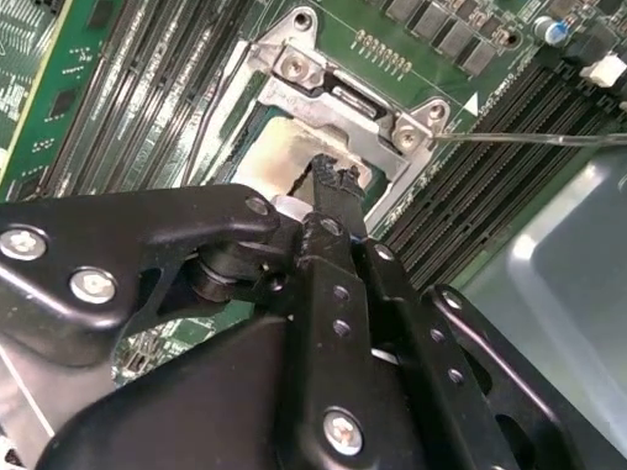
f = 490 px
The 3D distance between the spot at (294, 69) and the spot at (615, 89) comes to 101 millimetres.
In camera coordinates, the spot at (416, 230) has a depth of 197 millimetres.
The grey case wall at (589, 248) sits 178 millimetres from the camera.
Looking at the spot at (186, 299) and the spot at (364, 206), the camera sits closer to the spot at (186, 299).
